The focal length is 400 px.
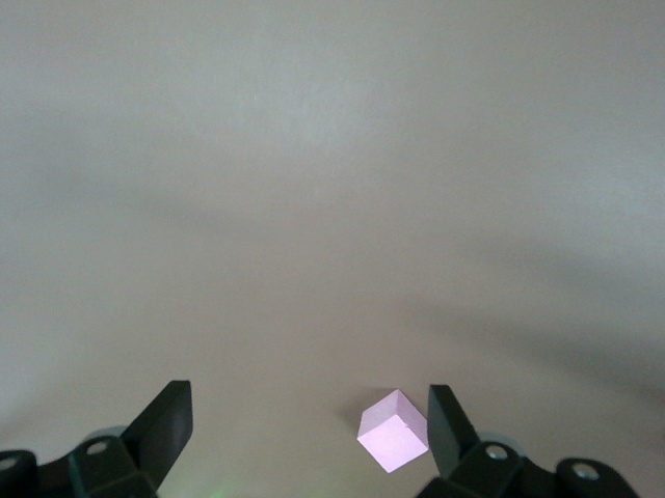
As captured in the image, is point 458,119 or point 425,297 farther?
point 425,297

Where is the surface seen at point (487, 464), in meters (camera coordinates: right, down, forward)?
(0.039, 0.054, 0.102)

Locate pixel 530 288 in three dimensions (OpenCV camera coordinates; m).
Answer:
(0.232, 0.042, 0.478)

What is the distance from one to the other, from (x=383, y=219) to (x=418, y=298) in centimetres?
10.8

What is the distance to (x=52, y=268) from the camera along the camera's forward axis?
0.61 meters

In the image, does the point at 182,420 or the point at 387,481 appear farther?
the point at 387,481

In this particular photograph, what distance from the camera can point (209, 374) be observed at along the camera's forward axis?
590mm

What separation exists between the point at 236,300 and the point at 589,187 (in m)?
0.46

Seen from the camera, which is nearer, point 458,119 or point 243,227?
point 458,119

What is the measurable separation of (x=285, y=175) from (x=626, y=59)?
1.281 feet

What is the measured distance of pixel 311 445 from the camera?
58.0cm

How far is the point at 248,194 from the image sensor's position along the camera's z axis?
52.3 cm

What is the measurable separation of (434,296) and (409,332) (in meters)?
0.06

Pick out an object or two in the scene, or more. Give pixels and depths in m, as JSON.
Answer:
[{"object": "loose pink block", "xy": [394, 430], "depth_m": 0.482}]

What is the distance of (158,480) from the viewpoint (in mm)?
125

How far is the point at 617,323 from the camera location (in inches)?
18.35

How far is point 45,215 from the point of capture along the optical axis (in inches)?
23.26

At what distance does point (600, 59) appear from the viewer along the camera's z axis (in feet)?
1.37
